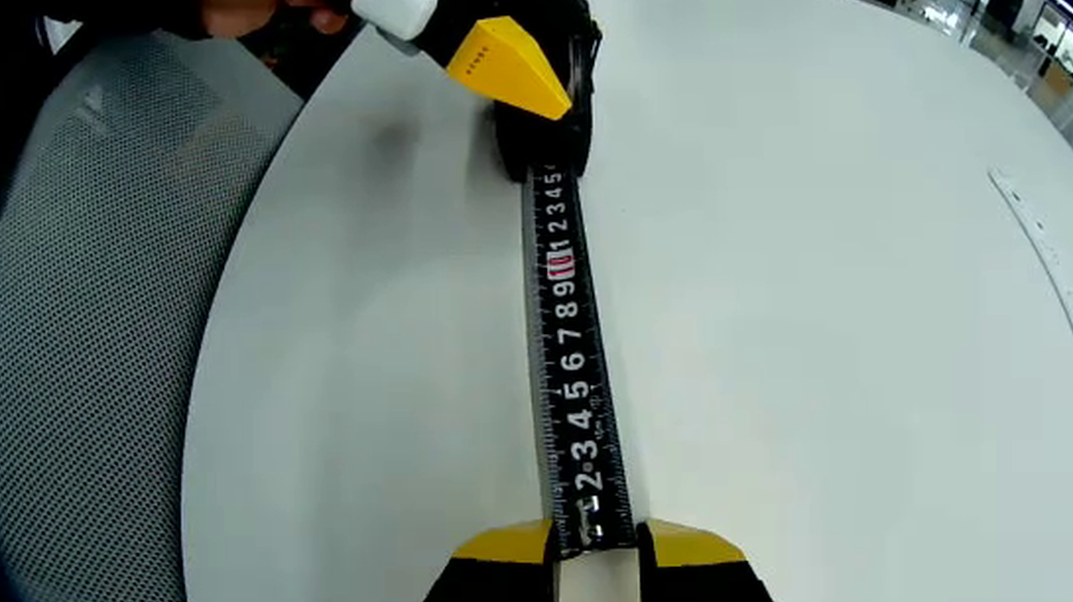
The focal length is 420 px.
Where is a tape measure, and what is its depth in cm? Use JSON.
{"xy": [577, 433], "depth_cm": 12.7}
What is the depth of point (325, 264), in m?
0.179
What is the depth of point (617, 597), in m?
0.115
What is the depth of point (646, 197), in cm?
18.9
